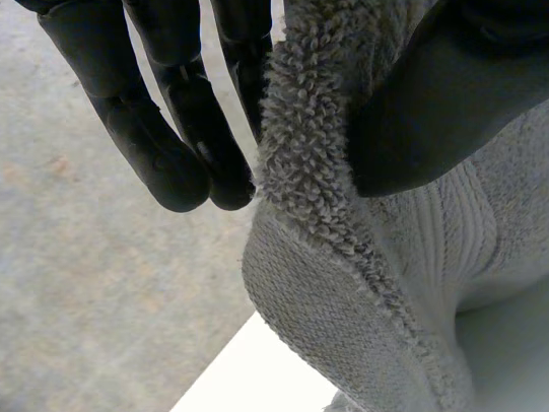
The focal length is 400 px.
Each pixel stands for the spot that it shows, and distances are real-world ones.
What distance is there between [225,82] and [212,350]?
1.585 feet

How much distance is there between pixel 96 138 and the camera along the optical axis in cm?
66.6

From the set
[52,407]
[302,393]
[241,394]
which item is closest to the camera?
[302,393]

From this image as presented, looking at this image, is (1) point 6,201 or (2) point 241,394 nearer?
(2) point 241,394

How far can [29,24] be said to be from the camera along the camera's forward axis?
65.2 centimetres

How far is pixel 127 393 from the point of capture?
0.647m

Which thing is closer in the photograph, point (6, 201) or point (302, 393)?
point (302, 393)

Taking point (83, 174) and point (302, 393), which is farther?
point (83, 174)

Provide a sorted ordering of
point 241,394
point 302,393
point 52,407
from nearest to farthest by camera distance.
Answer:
point 302,393 → point 241,394 → point 52,407

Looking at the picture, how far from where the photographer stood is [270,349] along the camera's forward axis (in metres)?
0.556

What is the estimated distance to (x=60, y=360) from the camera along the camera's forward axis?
0.622 meters

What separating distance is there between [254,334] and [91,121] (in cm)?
43.8

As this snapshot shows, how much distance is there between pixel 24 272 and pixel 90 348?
6.07 inches

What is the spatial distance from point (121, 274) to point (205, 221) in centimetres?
16.2

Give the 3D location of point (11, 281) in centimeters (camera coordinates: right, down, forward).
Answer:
(-39.4, 11.4, 61.2)

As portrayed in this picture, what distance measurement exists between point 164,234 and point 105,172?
14.1 centimetres

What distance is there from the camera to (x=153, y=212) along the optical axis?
2.245 ft

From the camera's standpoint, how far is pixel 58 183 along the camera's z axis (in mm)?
643

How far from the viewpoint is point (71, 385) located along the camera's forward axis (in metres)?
0.625

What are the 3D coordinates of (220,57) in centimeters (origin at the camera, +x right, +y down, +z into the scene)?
(-9.8, -27.5, 74.5)

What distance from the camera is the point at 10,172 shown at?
24.55 inches

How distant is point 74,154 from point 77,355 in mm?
318

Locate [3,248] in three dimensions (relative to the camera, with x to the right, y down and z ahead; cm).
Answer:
(-40.6, 6.3, 61.2)
